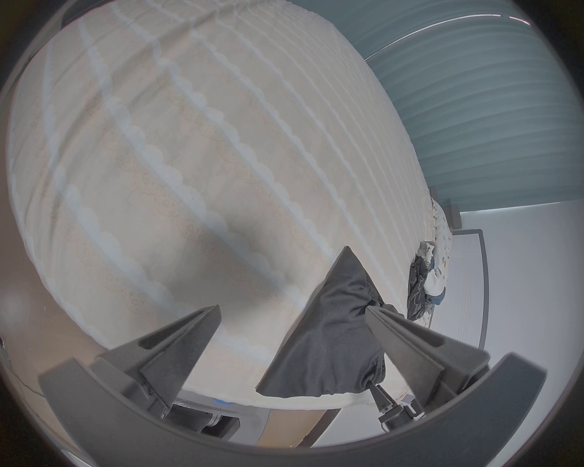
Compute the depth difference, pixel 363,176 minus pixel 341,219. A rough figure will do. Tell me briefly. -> Taking pixel 341,219 as the reference, pixel 363,176 is farther away by 6 cm.
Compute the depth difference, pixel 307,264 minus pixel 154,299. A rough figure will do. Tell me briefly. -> Taking pixel 154,299 as the reference, pixel 307,264 is farther away by 10 cm.
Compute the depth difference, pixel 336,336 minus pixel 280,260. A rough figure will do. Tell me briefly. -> Taking pixel 280,260 as the reference, pixel 336,336 is farther away by 3 cm.
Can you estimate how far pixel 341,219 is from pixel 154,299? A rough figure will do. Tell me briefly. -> The straight-line distance between pixel 154,299 and pixel 341,219 is 25 cm.
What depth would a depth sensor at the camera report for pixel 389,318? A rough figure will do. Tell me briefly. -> The z-distance from the camera to pixel 389,318 is 7 cm.
